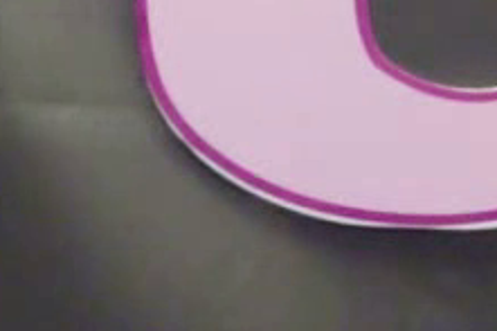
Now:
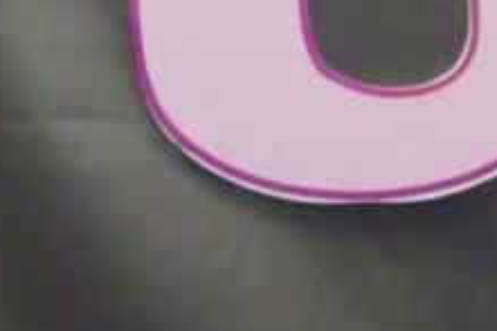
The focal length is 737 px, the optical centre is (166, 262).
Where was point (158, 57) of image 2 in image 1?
[167, 30]
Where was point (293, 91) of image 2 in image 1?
[338, 83]
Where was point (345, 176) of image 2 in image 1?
[395, 194]
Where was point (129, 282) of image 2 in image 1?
[116, 310]
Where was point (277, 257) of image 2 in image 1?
[301, 288]
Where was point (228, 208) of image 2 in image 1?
[244, 225]
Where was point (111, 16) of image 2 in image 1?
out of view
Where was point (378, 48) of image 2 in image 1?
[448, 39]
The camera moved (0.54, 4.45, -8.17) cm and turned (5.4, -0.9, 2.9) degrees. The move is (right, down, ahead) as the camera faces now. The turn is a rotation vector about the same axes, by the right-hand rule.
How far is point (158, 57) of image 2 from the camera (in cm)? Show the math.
Match in image 1: (167, 30)
Lens distortion: too large to triangulate
Depth by eye ≈ 39.7 cm
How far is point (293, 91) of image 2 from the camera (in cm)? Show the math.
Match in image 1: (338, 83)
Lens distortion: too large to triangulate
Depth by eye ≈ 39.4 cm
